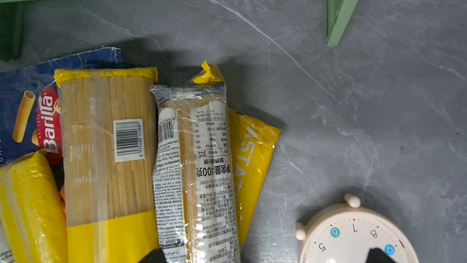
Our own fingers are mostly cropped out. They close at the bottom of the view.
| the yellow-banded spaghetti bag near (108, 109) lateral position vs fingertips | 14.7 cm left |
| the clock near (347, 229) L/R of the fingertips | Right |
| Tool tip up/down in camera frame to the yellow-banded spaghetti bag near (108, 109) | Up |
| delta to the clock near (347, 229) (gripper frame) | 9.3 cm right, 9.4 cm down and 9.7 cm forward |
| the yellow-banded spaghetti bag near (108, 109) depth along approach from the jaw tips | 12.8 cm |
